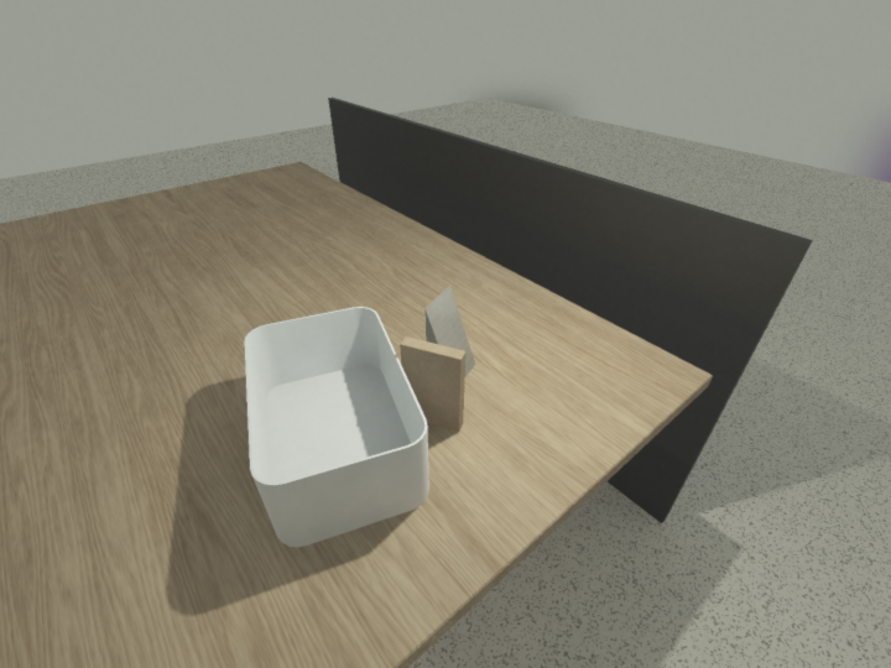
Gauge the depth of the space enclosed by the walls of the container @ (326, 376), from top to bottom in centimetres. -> 12 cm.
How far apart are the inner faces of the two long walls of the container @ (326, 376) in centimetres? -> 20 cm.
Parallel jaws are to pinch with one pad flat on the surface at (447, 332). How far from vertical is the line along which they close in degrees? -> 70°.
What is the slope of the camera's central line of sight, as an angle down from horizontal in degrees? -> 37°.
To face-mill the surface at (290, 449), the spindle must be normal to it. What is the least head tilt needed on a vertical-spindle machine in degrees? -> 0°.
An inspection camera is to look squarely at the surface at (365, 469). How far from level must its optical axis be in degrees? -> 0°.
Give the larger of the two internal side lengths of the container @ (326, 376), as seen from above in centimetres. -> 30 cm.
